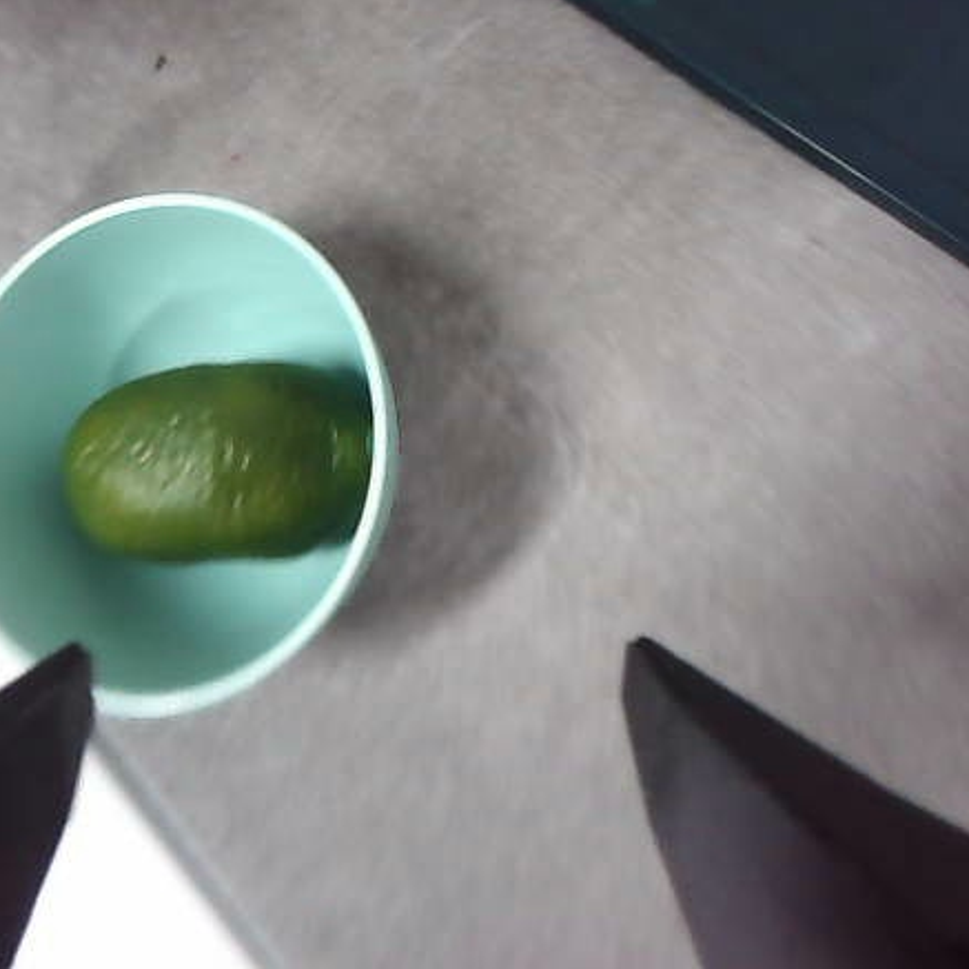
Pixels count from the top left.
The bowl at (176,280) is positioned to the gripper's left.
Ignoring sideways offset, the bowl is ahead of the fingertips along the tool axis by 0.161 m.
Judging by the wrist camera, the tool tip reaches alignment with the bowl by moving up.
